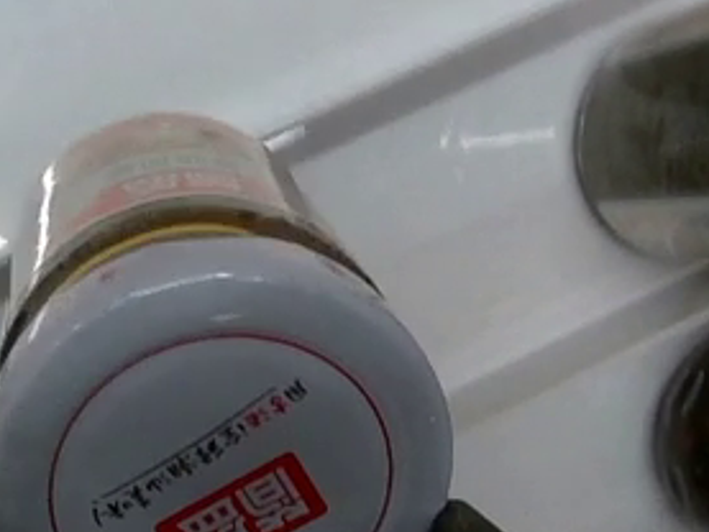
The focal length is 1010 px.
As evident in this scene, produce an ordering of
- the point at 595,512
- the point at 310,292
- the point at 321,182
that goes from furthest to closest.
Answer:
the point at 595,512, the point at 321,182, the point at 310,292

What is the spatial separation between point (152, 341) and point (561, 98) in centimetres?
17.6

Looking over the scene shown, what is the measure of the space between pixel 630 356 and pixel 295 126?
0.109 m

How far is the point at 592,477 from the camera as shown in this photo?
10.87 inches

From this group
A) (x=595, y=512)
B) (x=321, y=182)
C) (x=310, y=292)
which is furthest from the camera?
(x=595, y=512)

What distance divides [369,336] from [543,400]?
0.511 feet

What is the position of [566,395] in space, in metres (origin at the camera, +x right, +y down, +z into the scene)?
(0.056, 0.035, 0.272)

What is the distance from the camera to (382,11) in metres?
0.254

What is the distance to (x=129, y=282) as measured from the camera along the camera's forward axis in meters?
0.118

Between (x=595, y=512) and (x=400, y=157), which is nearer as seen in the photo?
(x=400, y=157)

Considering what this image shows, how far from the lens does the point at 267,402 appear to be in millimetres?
123

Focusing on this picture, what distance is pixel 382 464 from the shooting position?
12.9 centimetres

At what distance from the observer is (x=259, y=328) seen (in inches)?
4.73

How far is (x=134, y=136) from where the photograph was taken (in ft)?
0.629

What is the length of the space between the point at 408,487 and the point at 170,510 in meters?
0.031

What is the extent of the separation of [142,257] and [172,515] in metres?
0.033

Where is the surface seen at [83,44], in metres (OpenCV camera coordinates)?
(-0.063, -0.050, 0.234)

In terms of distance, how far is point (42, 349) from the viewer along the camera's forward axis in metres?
0.117

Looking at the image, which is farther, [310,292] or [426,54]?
[426,54]

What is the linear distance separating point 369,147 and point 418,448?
13.5 cm

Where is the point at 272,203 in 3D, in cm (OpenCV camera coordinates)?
(-1.2, -0.9, 15.0)

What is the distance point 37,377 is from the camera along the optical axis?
0.116m
